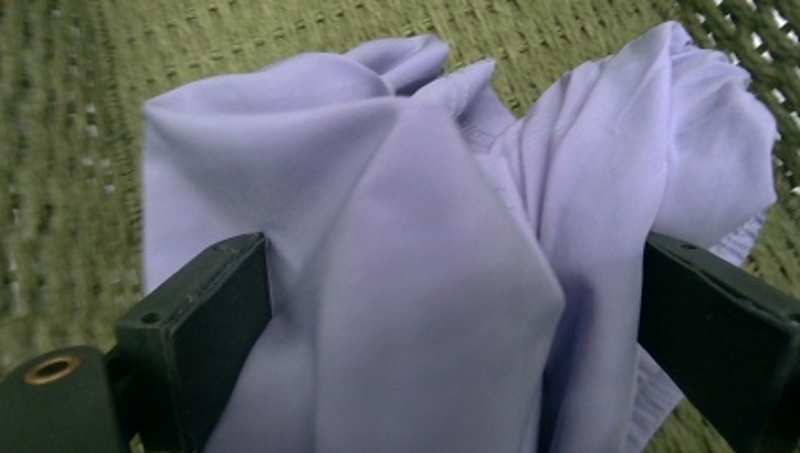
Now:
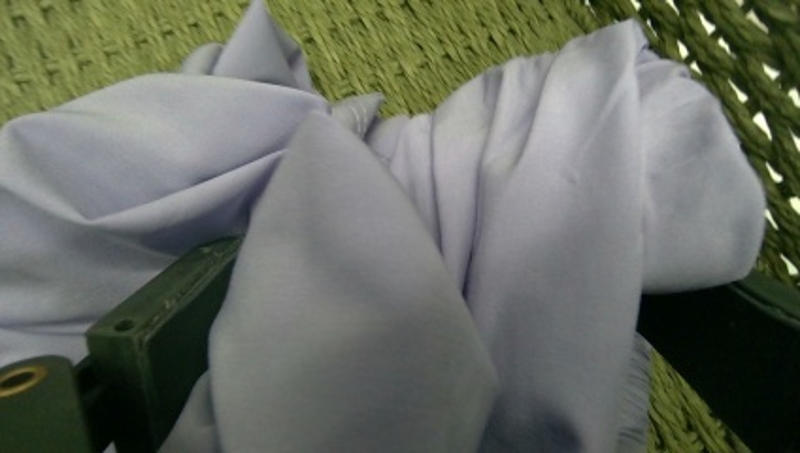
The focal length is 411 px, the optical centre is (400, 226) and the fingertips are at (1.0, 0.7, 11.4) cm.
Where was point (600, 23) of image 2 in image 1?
[682, 16]
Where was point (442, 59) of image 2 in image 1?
[540, 46]
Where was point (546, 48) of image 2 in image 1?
[631, 37]
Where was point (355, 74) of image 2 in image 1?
[468, 57]
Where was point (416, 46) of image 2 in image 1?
[518, 34]
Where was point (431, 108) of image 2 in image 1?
[529, 86]
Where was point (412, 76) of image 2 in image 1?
[514, 59]
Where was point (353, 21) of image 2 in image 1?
[467, 13]
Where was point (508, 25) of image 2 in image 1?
[599, 18]
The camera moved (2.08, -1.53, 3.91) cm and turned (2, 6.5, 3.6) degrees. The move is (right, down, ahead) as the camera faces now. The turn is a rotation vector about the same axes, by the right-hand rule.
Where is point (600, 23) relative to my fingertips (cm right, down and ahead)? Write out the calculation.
Match in image 1: (682, 16)
Lens distortion: small
With the camera's turn undone = (682, 16) rotated by (-2, -6.5, -3.6) degrees = (602, 32)
Shift in y = 32 - 23 = 9 px, too small to triangulate
Depth: about 15.1 cm
Right of the camera = (x - centre x) * depth / focal length = (600 - 400) * 15.1 / 411 = 7.3 cm
Down from the camera = (y - centre y) * depth / focal length = (23 - 226) * 15.1 / 411 = -7.5 cm
Offset = (right, down, depth) - fingertips = (7.3, -7.5, 15.1) - (1.0, 0.7, 11.4) = (6.3, -8.2, 3.7) cm
If I closed now, would that point be between the fingertips? no
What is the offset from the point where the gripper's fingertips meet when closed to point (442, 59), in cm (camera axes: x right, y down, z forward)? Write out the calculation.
Match in image 1: (540, 46)
Lens distortion: small
With the camera's turn undone = (540, 46) rotated by (-2, -6.5, -3.6) degrees = (478, 61)
Shift in x = 478 - 442 = 36 px
Pixels from centre = 478 - 400 = 78 px
Depth = (focal length * move right - pixels from centre * move ahead) / shift = (411 * 2.08 - 78 * 3.91) / 36 = (854.88 - 304.98) / 36 = 549.9 / 36 = 15.3 cm
Right of the camera = (x - centre x) * depth / focal length = (442 - 400) * 15.3 / 411 = 1.6 cm
Down from the camera = (y - centre y) * depth / focal length = (59 - 226) * 15.3 / 411 = -6.2 cm
Offset = (right, down, depth) - fingertips = (1.6, -6.2, 15.3) - (1.0, 0.7, 11.4) = (0.6, -6.9, 3.9) cm
If I closed now, would that point be between the fingertips? no
